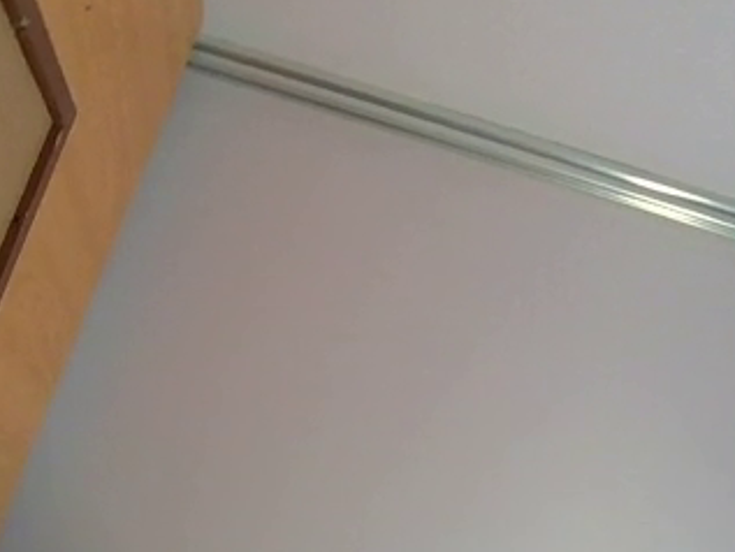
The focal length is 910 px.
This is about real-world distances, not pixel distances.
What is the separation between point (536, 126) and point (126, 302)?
42.0 centimetres

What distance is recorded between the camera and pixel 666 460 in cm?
85.0

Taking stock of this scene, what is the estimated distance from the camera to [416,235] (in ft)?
2.962

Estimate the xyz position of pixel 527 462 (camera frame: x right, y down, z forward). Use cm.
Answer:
(14.4, 17.0, 83.3)

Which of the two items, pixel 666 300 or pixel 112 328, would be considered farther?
pixel 666 300

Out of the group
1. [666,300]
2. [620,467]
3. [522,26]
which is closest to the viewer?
[522,26]

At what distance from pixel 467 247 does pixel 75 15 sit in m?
0.480

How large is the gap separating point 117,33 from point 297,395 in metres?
0.360

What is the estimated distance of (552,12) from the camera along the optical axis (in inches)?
29.25

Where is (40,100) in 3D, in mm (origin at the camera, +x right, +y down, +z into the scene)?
(-181, -97, 491)

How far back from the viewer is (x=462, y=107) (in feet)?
2.932

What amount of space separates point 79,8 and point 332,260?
1.308 ft

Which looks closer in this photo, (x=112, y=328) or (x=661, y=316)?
(x=112, y=328)

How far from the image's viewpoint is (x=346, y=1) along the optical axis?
0.799m

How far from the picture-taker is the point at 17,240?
49.8 centimetres

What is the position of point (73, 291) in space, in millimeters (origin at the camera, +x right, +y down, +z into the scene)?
(-236, 12, 710)

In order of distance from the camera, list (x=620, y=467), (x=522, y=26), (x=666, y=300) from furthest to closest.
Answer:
(x=666, y=300) > (x=620, y=467) > (x=522, y=26)

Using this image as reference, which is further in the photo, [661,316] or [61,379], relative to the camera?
[661,316]

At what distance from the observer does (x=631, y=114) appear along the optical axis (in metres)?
0.833

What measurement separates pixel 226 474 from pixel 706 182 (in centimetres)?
52.6

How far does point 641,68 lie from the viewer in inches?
30.51

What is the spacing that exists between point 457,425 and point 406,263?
0.164m

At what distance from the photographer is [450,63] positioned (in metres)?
0.835
